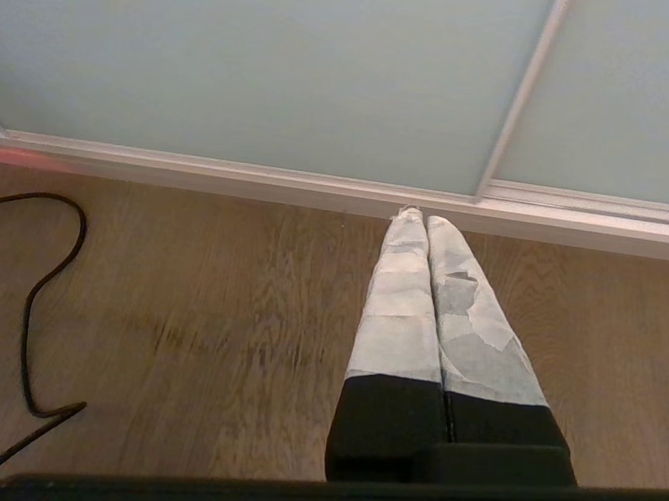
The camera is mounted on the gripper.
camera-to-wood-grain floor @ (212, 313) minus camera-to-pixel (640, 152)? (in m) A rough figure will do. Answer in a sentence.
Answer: Depth difference is 0.19 m.
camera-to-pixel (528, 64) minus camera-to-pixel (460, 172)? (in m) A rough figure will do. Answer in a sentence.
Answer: Depth difference is -0.20 m.
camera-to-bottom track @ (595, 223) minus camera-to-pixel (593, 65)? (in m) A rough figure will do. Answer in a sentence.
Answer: Depth difference is 0.24 m.
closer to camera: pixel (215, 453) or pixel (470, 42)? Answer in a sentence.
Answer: Pixel (470, 42) sits closer.
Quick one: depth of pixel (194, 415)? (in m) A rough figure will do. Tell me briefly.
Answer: 0.70 m.
